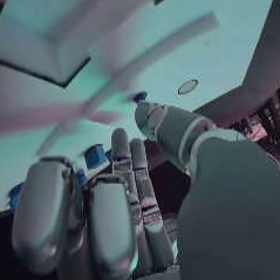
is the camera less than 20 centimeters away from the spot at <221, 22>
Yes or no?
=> yes
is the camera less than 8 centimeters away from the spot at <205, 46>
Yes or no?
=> no
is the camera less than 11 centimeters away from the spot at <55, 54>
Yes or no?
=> yes
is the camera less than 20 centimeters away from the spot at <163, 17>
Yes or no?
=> yes
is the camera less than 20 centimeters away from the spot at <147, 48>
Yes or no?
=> yes
